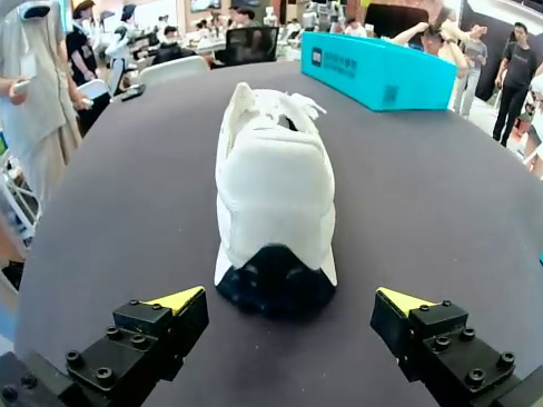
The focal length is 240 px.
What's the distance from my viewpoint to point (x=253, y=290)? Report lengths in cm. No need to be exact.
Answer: 14cm
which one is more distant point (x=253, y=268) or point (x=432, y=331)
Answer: point (x=253, y=268)
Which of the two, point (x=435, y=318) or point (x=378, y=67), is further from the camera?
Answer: point (x=378, y=67)
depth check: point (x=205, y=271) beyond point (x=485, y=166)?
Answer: nope
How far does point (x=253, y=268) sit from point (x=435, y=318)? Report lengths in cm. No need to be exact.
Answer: 9cm
